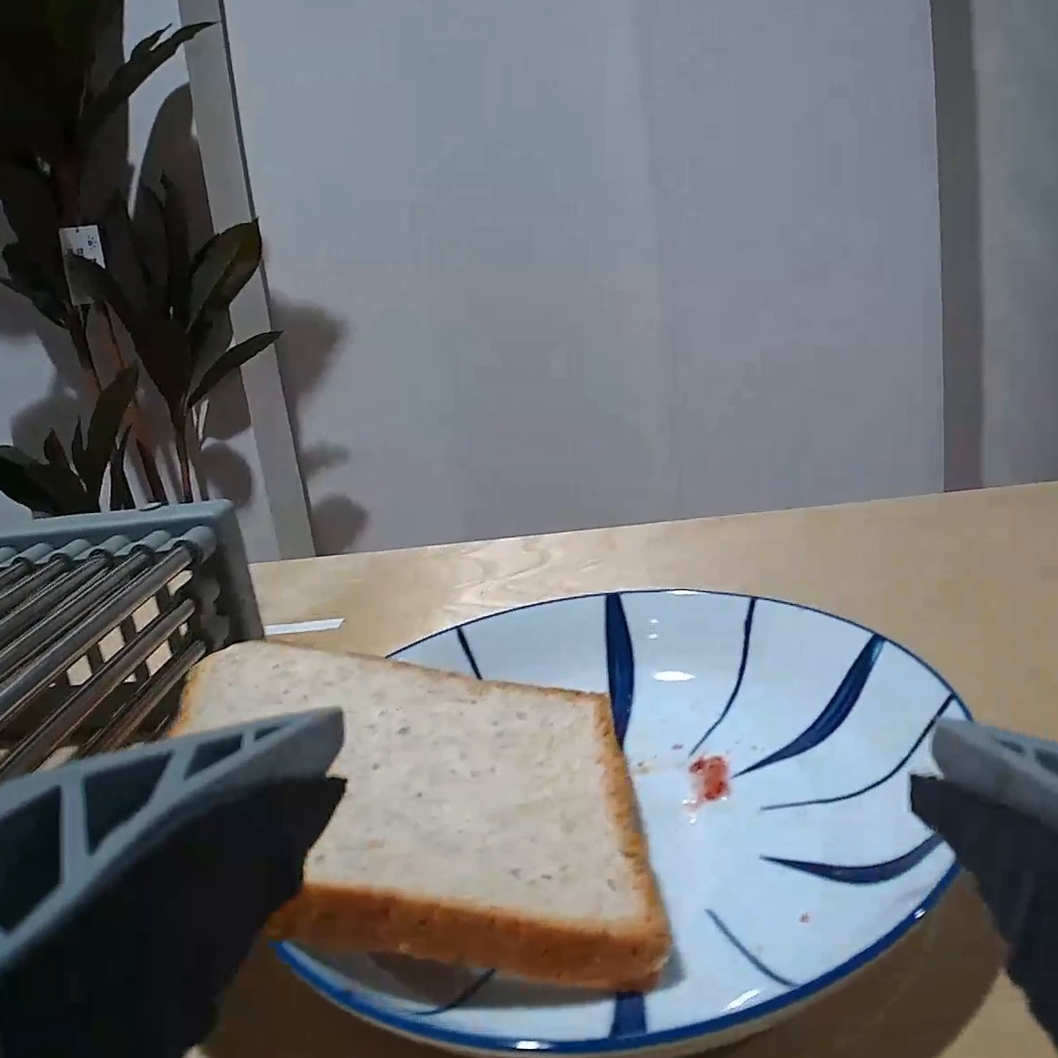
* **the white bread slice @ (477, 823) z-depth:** 22 cm
